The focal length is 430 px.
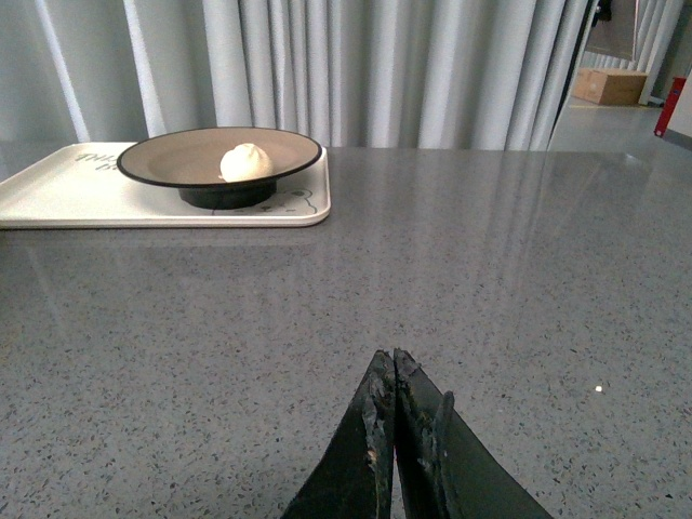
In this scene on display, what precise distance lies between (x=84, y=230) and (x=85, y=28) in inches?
14.90

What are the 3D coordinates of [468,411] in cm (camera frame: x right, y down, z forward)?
(6.9, 8.3, 24.2)

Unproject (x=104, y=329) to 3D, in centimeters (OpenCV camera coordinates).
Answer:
(-16.8, 4.5, 29.7)

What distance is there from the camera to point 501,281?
1.186 ft

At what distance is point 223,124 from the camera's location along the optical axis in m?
0.682

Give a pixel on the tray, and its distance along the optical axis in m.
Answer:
(65,184), 0.527 m

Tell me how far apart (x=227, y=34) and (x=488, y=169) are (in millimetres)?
415

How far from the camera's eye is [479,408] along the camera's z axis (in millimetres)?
244

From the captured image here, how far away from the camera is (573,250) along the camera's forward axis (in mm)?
413

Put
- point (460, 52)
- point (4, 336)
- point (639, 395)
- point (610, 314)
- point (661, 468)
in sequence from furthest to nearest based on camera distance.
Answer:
1. point (460, 52)
2. point (610, 314)
3. point (4, 336)
4. point (639, 395)
5. point (661, 468)

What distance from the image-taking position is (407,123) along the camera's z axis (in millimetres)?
714

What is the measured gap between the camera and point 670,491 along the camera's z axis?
0.670ft

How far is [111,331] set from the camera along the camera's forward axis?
0.295 m

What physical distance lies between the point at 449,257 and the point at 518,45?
41.9cm

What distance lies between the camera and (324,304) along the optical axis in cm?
32.8

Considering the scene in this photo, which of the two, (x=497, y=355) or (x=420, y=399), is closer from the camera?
(x=420, y=399)

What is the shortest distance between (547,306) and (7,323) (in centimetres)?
39.7

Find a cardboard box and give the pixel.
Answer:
(611, 84)

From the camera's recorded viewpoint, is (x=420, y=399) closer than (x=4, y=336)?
Yes
